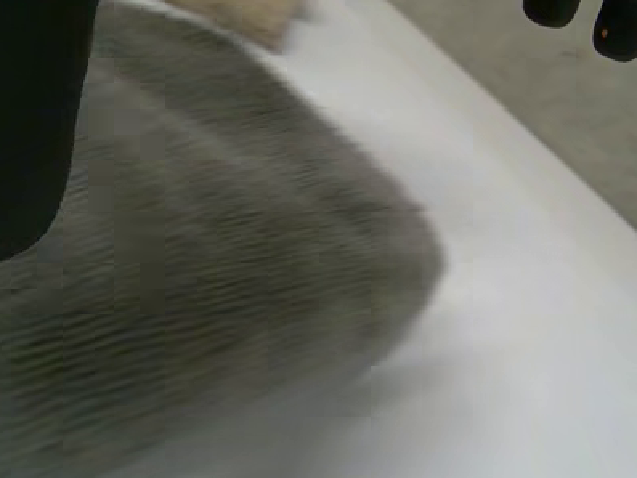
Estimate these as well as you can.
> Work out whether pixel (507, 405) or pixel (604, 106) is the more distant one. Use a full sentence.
Comparing pixel (604, 106) and pixel (507, 405), the more distant object is pixel (604, 106).
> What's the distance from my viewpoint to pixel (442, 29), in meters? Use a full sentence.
The photo places pixel (442, 29) at a depth of 0.799 metres.
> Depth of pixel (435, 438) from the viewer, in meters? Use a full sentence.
Judging by eye, pixel (435, 438) is 0.245 metres from the camera.
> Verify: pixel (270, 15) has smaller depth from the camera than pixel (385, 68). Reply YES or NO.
YES
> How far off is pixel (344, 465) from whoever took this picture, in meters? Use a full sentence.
From the viewpoint of this photo, pixel (344, 465) is 0.214 metres away.
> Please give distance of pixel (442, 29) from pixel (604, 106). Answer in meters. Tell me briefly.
Straight-line distance, pixel (442, 29) to pixel (604, 106): 0.246 metres.
